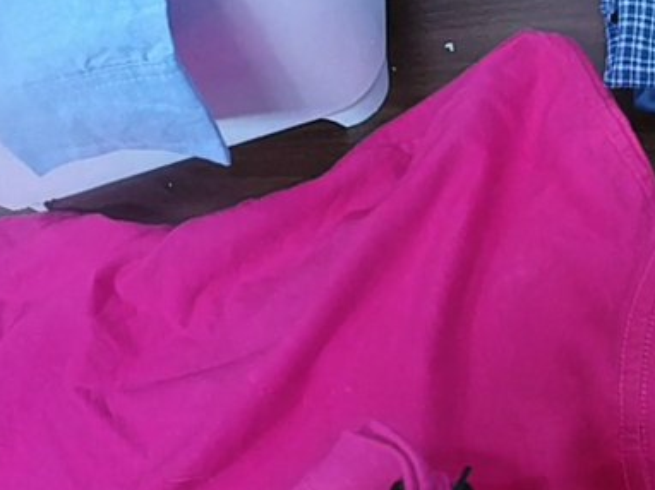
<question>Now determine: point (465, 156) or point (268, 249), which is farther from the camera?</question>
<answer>point (268, 249)</answer>
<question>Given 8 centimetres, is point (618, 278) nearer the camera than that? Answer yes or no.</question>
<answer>no</answer>
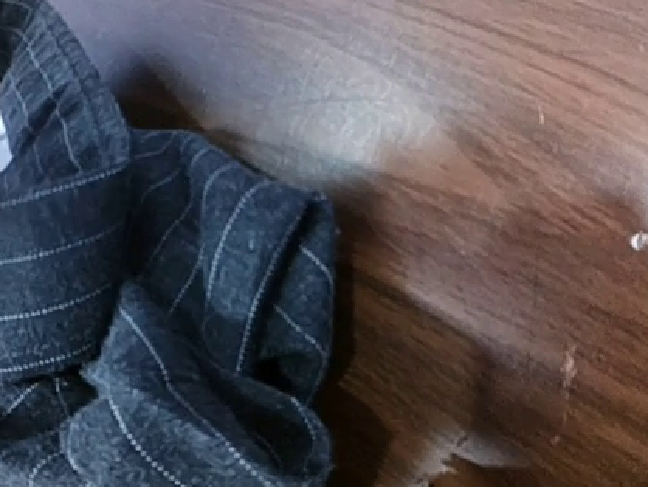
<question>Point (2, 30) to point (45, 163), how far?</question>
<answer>7.6 centimetres</answer>
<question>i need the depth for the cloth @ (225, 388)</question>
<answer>8.8 centimetres</answer>
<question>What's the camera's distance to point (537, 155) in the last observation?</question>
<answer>9.1 centimetres</answer>
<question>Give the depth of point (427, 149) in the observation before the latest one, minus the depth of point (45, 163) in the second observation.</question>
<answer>12.1 centimetres</answer>
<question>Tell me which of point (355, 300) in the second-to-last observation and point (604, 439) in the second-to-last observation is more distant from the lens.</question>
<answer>point (355, 300) in the second-to-last observation</answer>
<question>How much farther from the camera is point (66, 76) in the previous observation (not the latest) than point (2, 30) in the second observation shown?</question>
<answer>3.3 centimetres</answer>
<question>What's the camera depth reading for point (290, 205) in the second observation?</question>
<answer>9.6 centimetres</answer>
